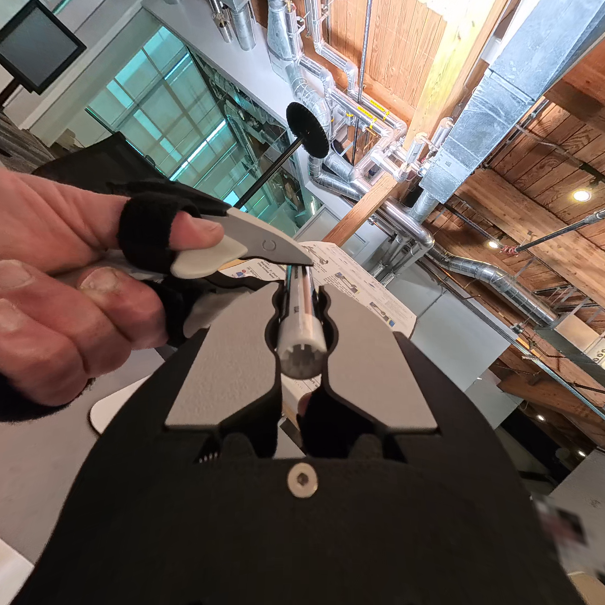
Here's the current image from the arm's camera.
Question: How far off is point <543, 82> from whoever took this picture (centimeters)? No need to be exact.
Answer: Depth: 126 centimeters.

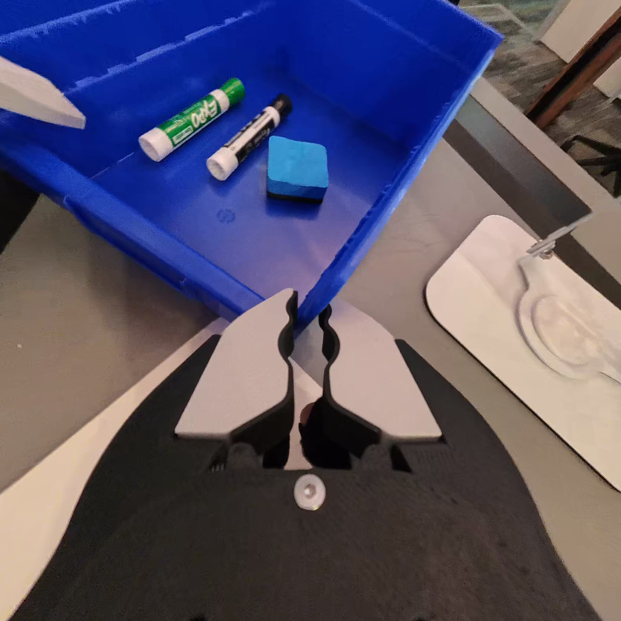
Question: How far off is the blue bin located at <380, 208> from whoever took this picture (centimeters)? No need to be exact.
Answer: Depth: 12 centimeters.

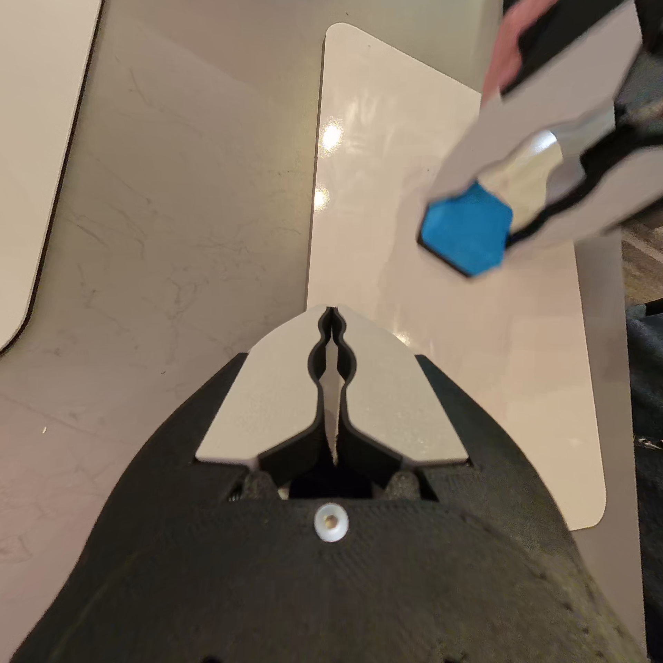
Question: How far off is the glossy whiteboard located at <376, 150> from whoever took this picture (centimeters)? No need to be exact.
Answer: Depth: 18 centimeters.

